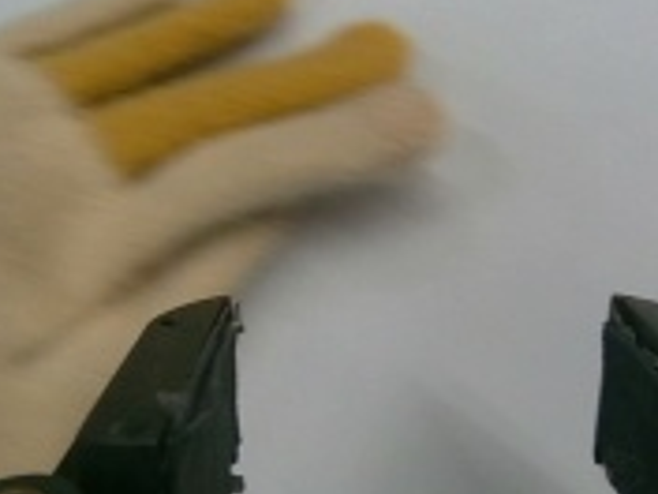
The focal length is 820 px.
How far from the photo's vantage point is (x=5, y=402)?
0.13m

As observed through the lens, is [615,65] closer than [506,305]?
No

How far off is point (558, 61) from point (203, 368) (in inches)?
5.10

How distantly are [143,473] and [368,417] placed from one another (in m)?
0.07

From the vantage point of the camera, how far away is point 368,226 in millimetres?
161

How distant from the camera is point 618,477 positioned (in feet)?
0.30

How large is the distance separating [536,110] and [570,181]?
2.0 centimetres

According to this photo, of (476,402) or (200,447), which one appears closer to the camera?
(200,447)

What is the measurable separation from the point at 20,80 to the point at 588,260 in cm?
11.3

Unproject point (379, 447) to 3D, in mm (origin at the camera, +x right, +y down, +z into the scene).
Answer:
(9, 34, 136)

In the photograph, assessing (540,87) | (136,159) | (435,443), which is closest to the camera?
(435,443)

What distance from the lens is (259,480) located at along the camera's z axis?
13.4cm

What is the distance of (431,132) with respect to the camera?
0.15 m

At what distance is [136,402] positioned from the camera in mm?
77

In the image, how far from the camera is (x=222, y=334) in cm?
9.4

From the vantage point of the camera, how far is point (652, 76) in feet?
0.59

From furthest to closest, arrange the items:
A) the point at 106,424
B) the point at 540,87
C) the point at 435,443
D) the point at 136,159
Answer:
the point at 540,87 > the point at 136,159 > the point at 435,443 > the point at 106,424

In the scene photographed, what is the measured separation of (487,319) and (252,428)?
0.05 metres

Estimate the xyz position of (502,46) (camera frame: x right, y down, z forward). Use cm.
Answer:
(3.9, -4.5, 18.7)

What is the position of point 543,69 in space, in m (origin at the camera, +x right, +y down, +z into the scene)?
(0.048, -0.039, 0.182)

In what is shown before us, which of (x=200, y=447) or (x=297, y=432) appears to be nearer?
(x=200, y=447)

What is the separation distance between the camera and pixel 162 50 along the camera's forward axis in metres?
0.18

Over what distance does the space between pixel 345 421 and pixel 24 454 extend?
0.170ft
